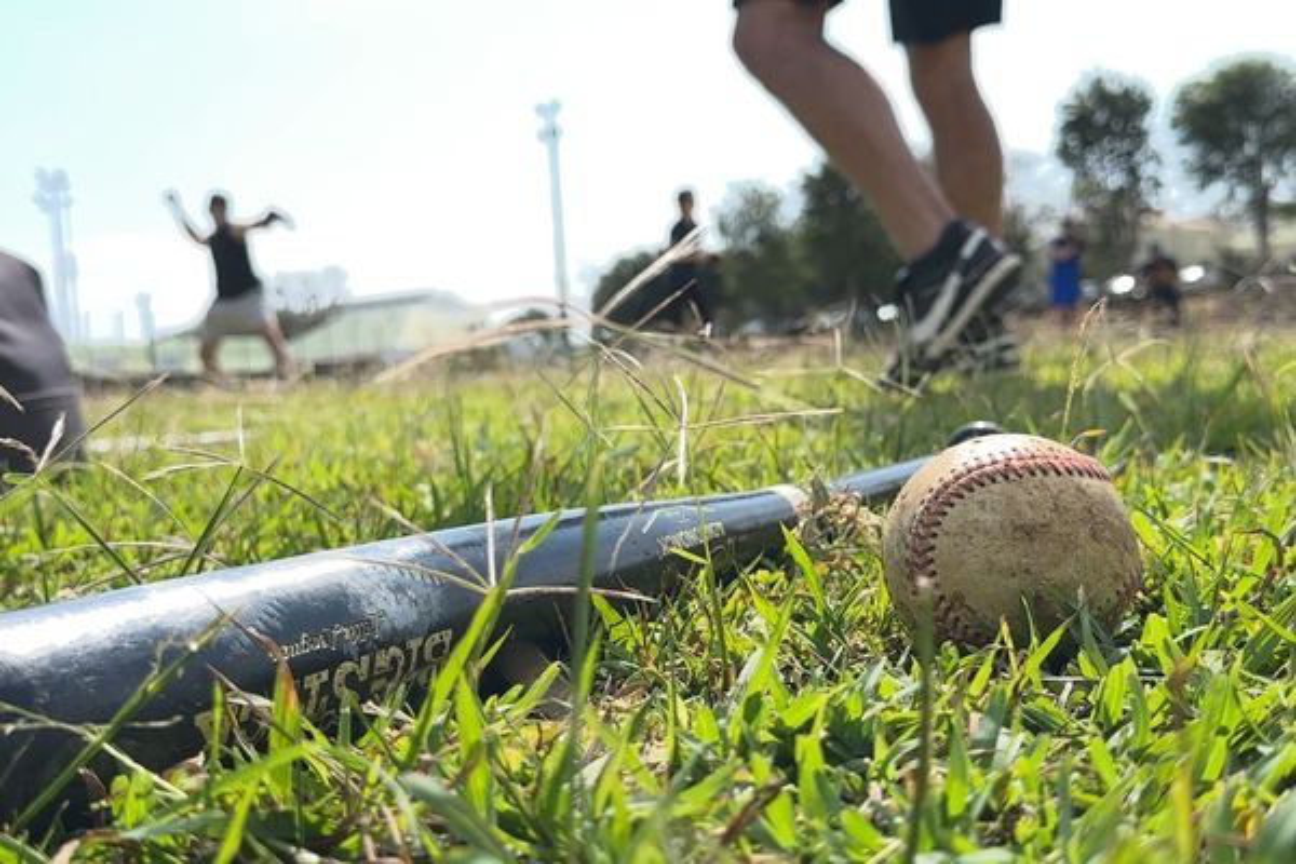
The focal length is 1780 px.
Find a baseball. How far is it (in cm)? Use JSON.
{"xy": [1009, 541], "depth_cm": 52.1}
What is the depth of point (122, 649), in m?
0.478
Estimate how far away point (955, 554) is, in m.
0.521
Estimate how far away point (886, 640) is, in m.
0.530
